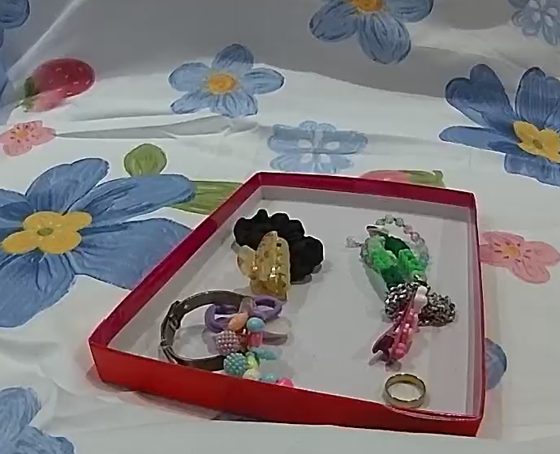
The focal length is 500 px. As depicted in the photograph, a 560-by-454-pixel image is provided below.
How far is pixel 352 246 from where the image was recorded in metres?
0.407

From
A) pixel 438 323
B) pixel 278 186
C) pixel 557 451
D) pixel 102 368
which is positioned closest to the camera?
pixel 557 451

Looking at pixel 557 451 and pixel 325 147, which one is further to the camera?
pixel 325 147

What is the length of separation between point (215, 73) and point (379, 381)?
49.6cm

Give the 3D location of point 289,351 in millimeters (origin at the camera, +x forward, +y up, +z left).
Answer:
(289, -73, -6)

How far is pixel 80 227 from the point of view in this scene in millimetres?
423

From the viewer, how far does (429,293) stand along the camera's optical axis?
0.328 metres

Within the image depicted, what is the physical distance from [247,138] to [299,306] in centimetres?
29.9

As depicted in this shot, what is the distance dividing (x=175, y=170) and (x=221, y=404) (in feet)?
1.087

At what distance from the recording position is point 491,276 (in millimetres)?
362

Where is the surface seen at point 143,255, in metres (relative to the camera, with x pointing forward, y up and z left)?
(0.373, -0.021, 0.104)

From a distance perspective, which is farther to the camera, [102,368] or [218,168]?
[218,168]

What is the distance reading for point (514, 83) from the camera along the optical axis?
2.106 ft

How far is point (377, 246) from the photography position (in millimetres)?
370

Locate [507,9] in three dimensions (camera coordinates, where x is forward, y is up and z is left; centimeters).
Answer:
(62.9, 32.8, -33.5)

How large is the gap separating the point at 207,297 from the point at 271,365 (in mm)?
62

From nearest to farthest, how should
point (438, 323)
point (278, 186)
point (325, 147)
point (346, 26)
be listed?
point (438, 323) < point (278, 186) < point (325, 147) < point (346, 26)

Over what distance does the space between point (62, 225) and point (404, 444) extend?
0.358 m

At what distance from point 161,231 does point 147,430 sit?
24.5 centimetres

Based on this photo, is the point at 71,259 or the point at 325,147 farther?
the point at 325,147

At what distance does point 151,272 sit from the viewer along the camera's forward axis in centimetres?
32.6

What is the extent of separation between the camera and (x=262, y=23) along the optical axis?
63.2cm

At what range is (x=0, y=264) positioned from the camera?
0.366 metres
